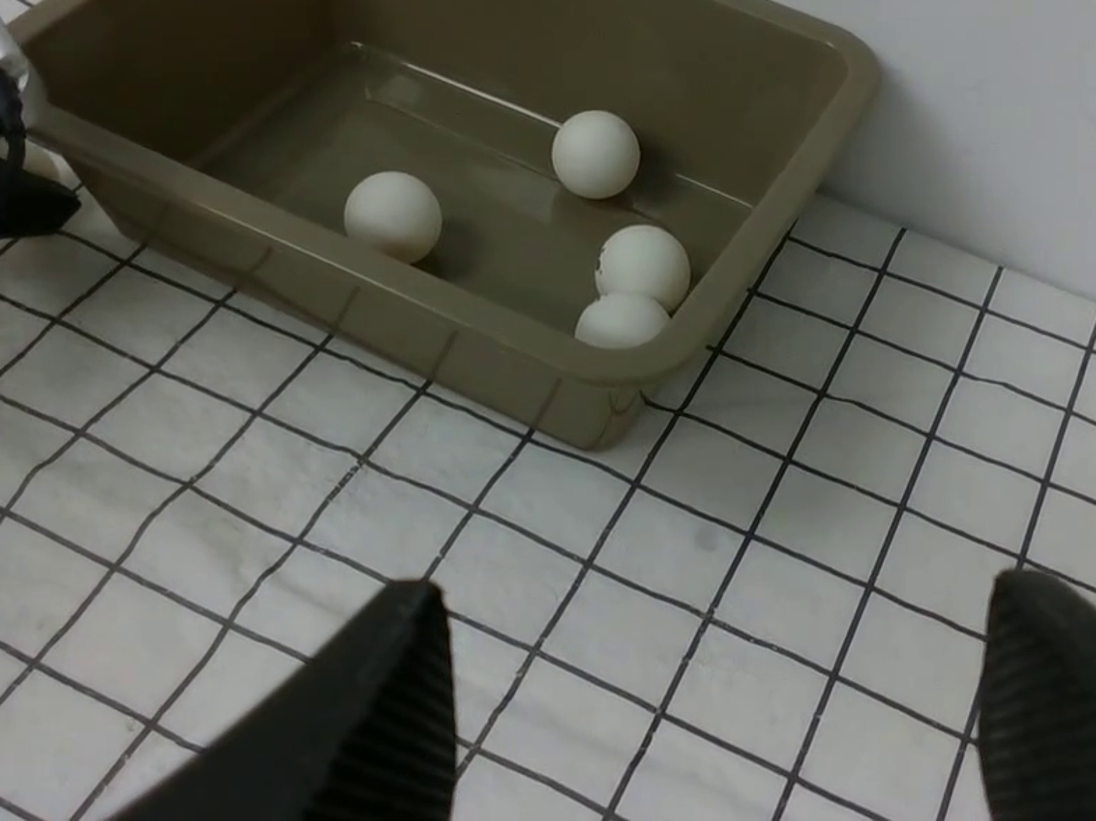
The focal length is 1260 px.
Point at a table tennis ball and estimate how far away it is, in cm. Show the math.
Position in the image: (594, 138)
Endpoints: (552, 154), (640, 154)
Size in the image = 640 - 552 = 88 px
Actual size: about 4.0 cm
Depth = focal length * actual size / size in the image = 1260 * 4.0 / 88 = 57.3 cm
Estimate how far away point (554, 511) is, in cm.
47.3
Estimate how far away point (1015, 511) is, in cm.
49.6
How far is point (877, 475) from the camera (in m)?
0.501
